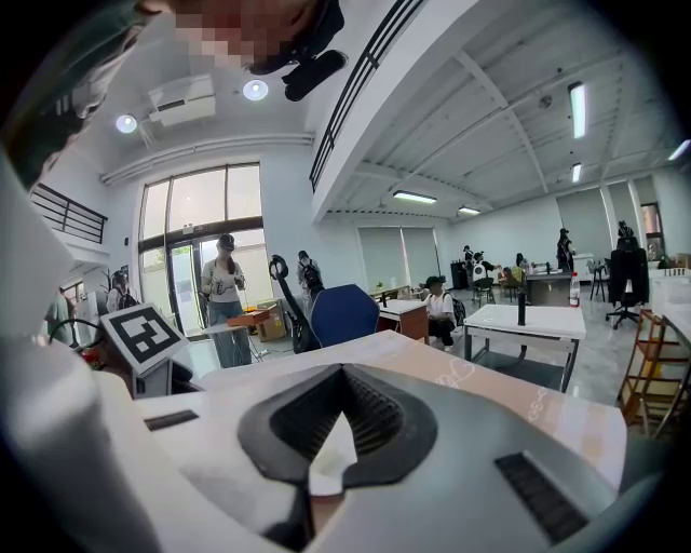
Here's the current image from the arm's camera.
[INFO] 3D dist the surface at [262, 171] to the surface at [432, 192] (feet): 13.5
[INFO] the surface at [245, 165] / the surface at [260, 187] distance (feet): 3.5
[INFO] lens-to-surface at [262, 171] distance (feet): 11.1
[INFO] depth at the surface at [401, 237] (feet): 16.1
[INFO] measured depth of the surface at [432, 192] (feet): 10.4
